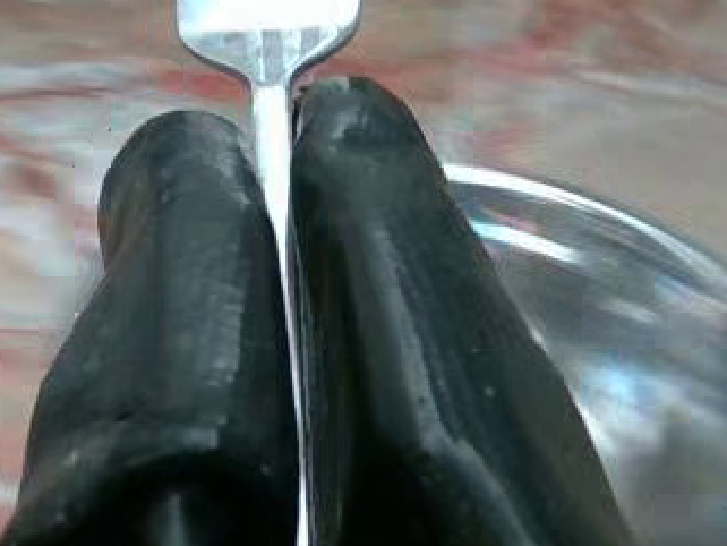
Question: Is the spot at pixel [23, 171] nearer than 20 cm to the camera or not? Write 1 for yes and 0 for no.
Answer: 0

Question: What is the depth value of the fork at [268, 7]?
Answer: 11.7 cm

Question: closer one? the spot at pixel [639, 241] / the spot at pixel [719, 109]
Answer: the spot at pixel [639, 241]

Question: how far is the spot at pixel [639, 424] from the spot at pixel [23, 171] in real life
Answer: 26.3 cm

Question: Which lies at a shorter distance from the camera: the spot at pixel [519, 250] or the spot at pixel [32, 48]?
Answer: the spot at pixel [519, 250]

Question: Does the spot at pixel [440, 112] or the spot at pixel [639, 424] sit farther from the camera?
Answer: the spot at pixel [440, 112]

